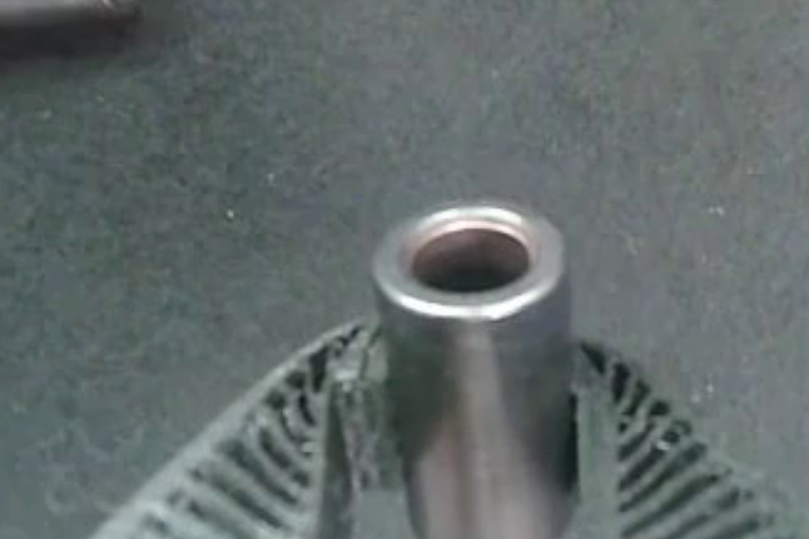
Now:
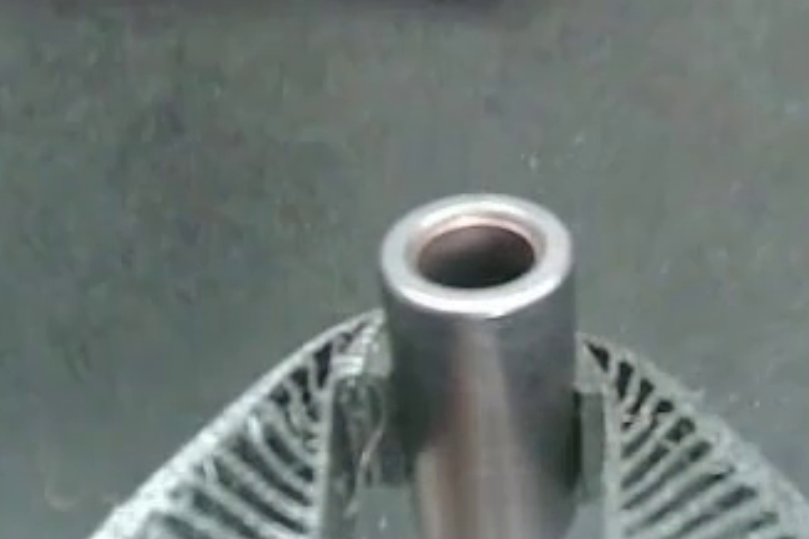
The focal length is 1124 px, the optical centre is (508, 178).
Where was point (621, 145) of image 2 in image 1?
[320, 167]
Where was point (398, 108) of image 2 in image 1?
[61, 192]
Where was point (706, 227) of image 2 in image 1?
hidden
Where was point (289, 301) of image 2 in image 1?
[9, 446]
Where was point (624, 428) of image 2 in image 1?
on the gripper
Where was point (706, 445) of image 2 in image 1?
on the gripper
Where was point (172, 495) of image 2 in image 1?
on the gripper
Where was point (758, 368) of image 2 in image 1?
hidden
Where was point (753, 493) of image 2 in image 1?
on the gripper
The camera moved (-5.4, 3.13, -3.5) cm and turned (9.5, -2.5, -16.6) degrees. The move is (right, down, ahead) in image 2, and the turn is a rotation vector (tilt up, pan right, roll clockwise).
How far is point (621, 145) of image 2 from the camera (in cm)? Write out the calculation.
Match in image 1: (320, 167)
Lens distortion: small
Without the rotation = (320, 167) rotated by (-9.5, 2.5, 16.6) degrees = (352, 305)
Parallax in x = 352 - 621 = -269 px
Pixels from centre = 352 - 508 = -156 px
Depth = (focal length * move right - pixels from centre * move ahead) / parallax = (1124 * (-5.4) - (-156) * (-3.5)) / (-269) = (-6069.6 - 546) / (-269) = -6615.6 / (-269) = 24.6 cm
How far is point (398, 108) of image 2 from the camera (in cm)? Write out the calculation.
Match in image 1: (61, 192)
Lens distortion: small
Without the rotation = (61, 192) rotated by (-9.5, 2.5, 16.6) degrees = (101, 255)
Parallax in x = 101 - 398 = -297 px
Pixels from centre = 101 - 508 = -407 px
Depth = (focal length * move right - pixels from centre * move ahead) / parallax = (1124 * (-5.4) - (-407) * (-3.5)) / (-297) = (-6069.6 - 1424.5) / (-297) = -7494.1 / (-297) = 25.2 cm
